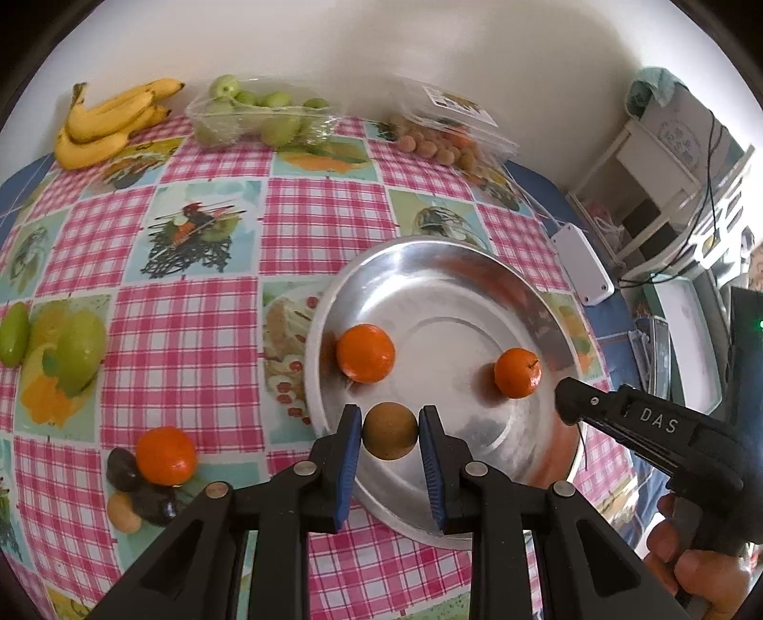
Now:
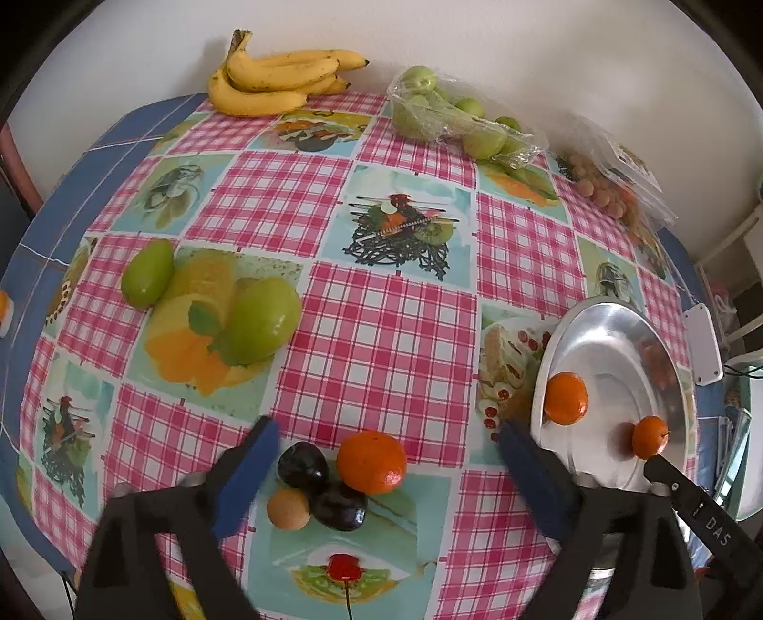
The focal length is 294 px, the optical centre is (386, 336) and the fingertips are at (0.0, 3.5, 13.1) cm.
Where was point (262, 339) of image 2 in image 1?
[77, 367]
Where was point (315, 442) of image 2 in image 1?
[132, 448]
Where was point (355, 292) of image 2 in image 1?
[148, 305]
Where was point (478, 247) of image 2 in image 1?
[263, 229]
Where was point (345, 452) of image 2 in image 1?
[142, 450]
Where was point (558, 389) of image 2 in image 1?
[350, 345]
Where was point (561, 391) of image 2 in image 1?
[355, 346]
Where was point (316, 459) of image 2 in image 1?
[128, 462]
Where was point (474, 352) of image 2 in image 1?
[257, 331]
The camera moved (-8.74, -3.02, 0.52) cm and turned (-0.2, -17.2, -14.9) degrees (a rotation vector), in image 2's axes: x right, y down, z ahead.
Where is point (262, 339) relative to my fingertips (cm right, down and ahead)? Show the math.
Match in image 1: (77, 367)
Lens distortion: too large to triangulate
Estimated depth ≈ 15.5 cm
Right of the camera ≈ -7.0 cm
Down from the camera ≈ 0.2 cm
From the fingertips = (right, down, depth) - fingertips = (-7.0, 0.2, 15.5) - (0.0, 3.5, 13.1) = (-7.0, -3.3, 2.4) cm
If I closed now, would that point be between the fingertips? no
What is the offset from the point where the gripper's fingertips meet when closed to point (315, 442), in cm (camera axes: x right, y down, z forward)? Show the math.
Match in image 1: (132, 448)
Lens distortion: too large to triangulate
Estimated depth ≈ 16.3 cm
Right of the camera ≈ -4.2 cm
Down from the camera ≈ 6.3 cm
From the fingertips = (right, down, depth) - fingertips = (-4.2, 6.3, 16.3) - (0.0, 3.5, 13.1) = (-4.2, 2.8, 3.2) cm
If I closed now, would that point be between the fingertips? no
